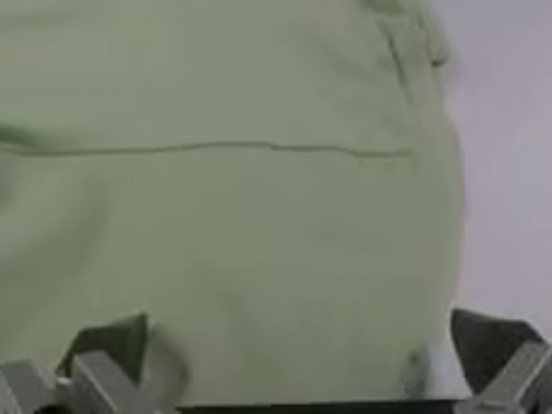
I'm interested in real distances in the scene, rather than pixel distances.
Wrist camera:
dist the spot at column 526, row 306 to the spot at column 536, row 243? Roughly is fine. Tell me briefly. 4 cm
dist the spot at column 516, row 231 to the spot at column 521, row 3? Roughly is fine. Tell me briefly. 24 cm
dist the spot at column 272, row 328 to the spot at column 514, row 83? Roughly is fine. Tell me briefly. 22 cm
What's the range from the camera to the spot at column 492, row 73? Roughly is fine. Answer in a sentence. The spot at column 492, row 73 sits about 39 cm away.
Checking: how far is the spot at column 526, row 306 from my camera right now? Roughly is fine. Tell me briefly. Depth: 25 cm.
